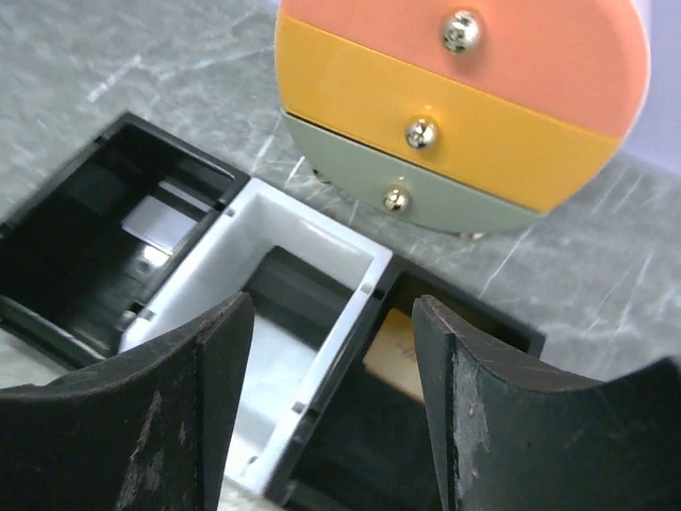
Q1. What's the camera's distance to the surface at (247, 404)? (in mm)
A1. Around 319 millimeters.

Q2. Let me check the distance from the surface at (23, 103) to the surface at (17, 169). (in mm)
A2. Around 82 millimeters.

Q3. Please determine how far apart the surface at (247, 404) and the surface at (640, 359) are. (in mm)
A3. Around 344 millimeters.

Q4. How far away does the surface at (585, 422) sit from the point where this was shot? (in mm)
A4. Around 48 millimeters.

